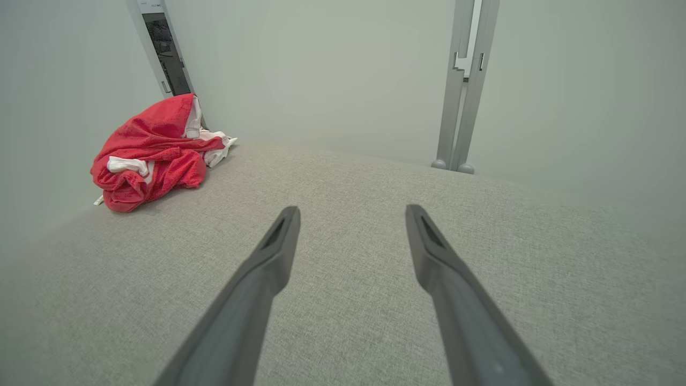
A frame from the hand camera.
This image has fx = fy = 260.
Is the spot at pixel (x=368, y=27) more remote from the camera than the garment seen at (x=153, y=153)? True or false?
True
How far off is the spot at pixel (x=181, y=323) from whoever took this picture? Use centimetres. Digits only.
22.9
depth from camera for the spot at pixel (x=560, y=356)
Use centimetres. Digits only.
17.8
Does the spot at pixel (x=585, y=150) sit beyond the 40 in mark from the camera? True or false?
False
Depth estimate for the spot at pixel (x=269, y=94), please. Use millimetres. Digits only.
879
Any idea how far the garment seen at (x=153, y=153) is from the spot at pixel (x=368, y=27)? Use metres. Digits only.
0.542
